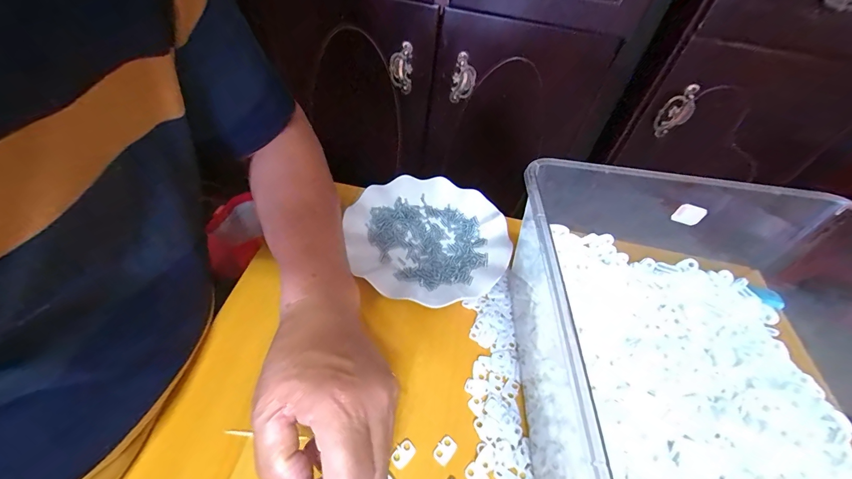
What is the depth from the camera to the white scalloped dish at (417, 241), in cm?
40.8
